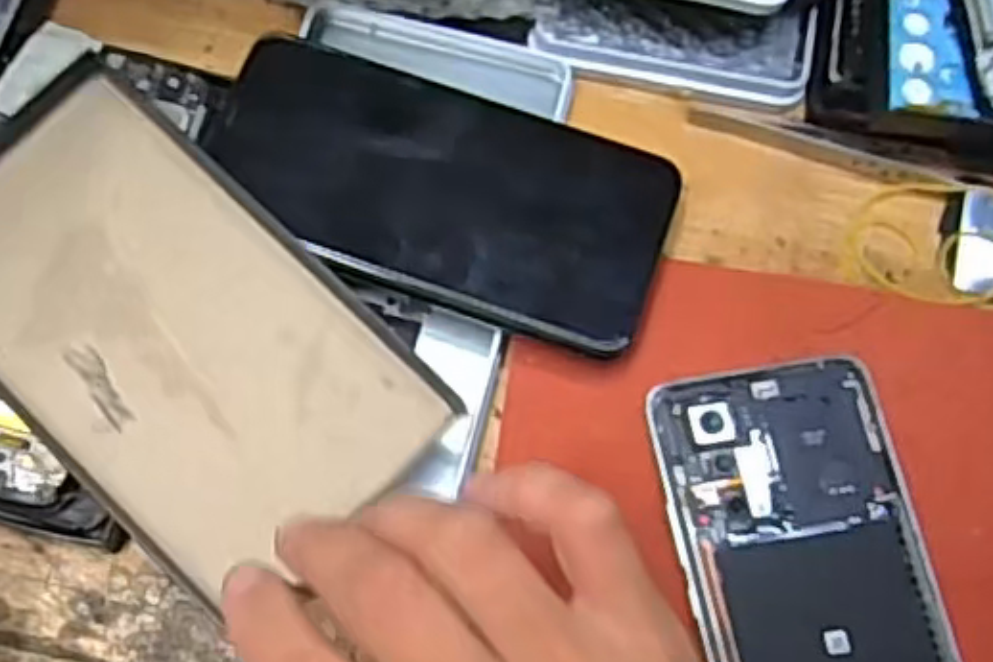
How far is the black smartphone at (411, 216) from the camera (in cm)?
36.7
